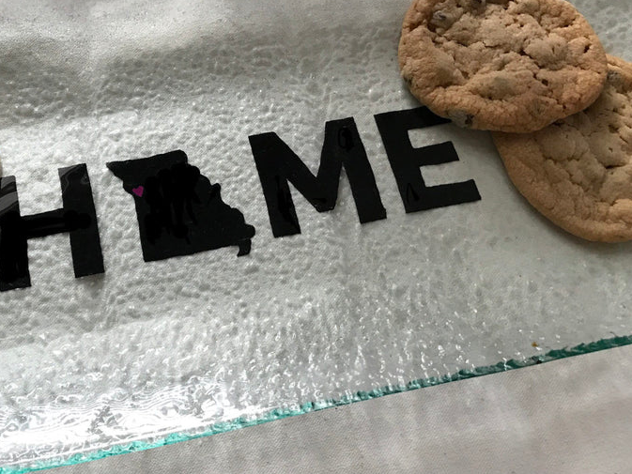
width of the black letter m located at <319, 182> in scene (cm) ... 4.6
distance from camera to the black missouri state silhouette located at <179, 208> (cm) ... 41.8
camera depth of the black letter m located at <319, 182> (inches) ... 16.6
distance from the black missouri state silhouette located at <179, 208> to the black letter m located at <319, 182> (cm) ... 5.7
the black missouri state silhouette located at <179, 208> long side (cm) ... 6.5
